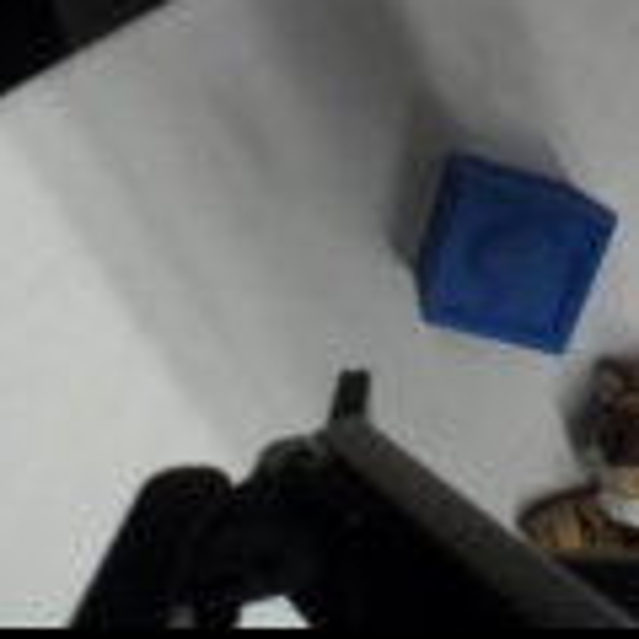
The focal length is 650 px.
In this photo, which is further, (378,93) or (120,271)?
(120,271)

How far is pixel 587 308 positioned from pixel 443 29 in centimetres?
13.4

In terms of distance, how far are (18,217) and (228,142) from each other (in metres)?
0.09

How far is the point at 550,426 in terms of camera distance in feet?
0.98

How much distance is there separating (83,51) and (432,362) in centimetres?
19.0

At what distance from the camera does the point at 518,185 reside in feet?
0.71

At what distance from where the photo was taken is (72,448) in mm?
323

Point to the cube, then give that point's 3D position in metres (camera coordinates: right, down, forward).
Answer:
(512,249), at (0.068, -0.025, 0.221)

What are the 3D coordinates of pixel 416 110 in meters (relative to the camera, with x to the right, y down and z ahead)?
(0.039, -0.084, 0.256)

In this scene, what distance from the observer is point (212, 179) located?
0.27 meters

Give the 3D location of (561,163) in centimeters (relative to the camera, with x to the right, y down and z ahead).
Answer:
(10.0, -6.5, 25.6)

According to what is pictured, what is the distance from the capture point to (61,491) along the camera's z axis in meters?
0.33

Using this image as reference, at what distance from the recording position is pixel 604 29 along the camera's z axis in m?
0.24

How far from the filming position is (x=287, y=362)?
298 millimetres

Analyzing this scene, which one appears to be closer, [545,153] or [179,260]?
[545,153]

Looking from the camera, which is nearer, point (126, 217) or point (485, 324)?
point (485, 324)

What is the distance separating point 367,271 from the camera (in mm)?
280

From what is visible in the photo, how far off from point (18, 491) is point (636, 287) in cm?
30.1
